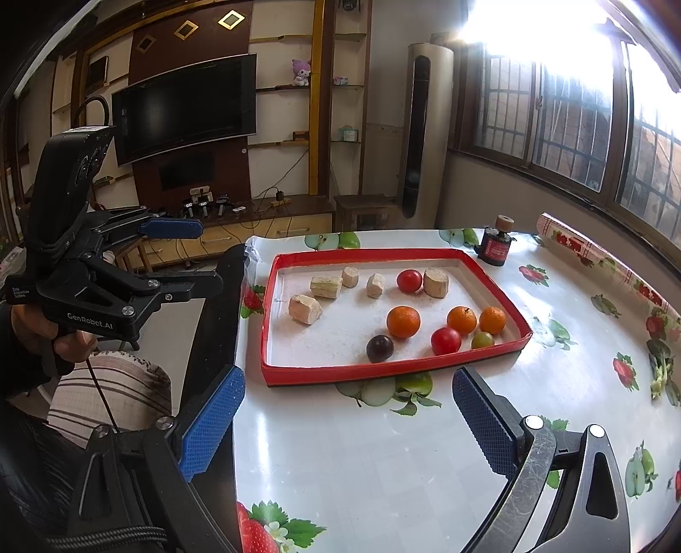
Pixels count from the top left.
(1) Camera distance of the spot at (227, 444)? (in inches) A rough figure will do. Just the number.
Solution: 7
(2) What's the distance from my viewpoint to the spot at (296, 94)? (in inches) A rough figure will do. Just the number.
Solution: 62
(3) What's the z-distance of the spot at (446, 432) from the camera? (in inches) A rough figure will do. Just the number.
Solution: 8
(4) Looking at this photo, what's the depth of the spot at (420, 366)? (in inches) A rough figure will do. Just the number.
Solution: 9
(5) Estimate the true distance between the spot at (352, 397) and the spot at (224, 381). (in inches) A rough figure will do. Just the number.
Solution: 6
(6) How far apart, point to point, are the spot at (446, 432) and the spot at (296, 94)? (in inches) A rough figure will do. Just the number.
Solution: 88
